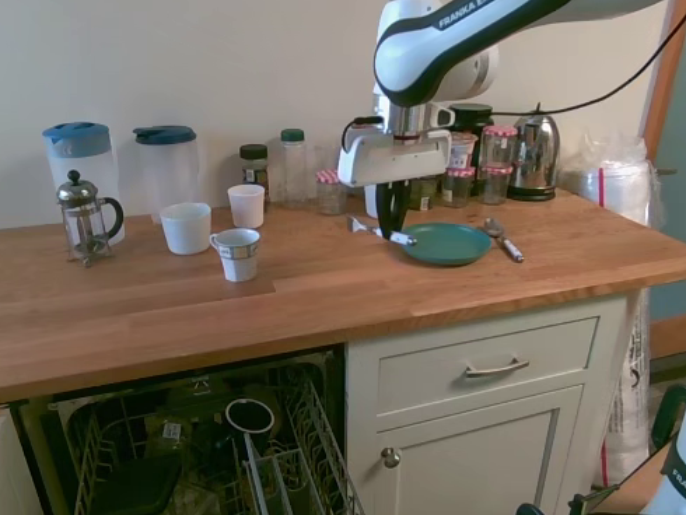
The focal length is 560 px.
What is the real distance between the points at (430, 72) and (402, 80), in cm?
3.6
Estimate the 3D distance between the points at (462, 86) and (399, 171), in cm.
18.4
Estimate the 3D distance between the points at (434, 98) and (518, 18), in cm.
14.4
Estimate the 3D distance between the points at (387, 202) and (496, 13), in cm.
34.9
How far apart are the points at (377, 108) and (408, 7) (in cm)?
13.9
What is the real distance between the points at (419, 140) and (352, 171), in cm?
12.9
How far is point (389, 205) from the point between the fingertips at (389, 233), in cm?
5.6
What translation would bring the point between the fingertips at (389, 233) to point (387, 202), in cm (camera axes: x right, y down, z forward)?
-0.9, -4.6, -4.2
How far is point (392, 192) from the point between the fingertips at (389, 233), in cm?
7.5
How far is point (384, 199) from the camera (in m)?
0.88
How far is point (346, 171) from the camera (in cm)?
81.3
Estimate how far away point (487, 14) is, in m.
0.59
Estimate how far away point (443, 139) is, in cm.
88.1
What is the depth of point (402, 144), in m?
0.85
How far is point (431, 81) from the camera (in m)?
0.65
